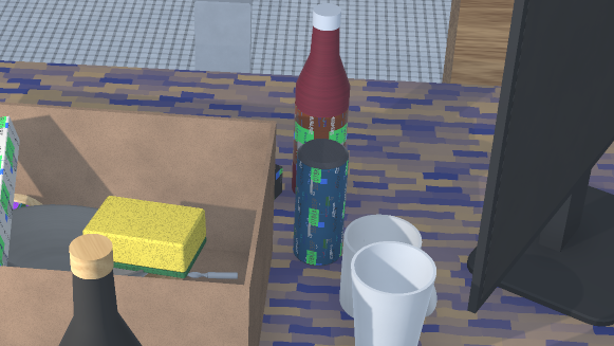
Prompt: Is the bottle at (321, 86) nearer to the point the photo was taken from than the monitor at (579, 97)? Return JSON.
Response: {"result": false}

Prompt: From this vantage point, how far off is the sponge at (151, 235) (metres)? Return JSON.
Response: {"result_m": 1.13}

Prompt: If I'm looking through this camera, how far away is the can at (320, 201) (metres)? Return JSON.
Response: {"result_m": 1.27}

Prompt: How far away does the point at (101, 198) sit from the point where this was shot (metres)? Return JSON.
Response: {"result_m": 1.31}

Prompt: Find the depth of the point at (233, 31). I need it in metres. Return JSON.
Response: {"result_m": 2.84}

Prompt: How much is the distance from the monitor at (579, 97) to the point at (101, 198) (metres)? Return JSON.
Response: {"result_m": 0.50}

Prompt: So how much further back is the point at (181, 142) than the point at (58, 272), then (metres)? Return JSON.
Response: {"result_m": 0.22}

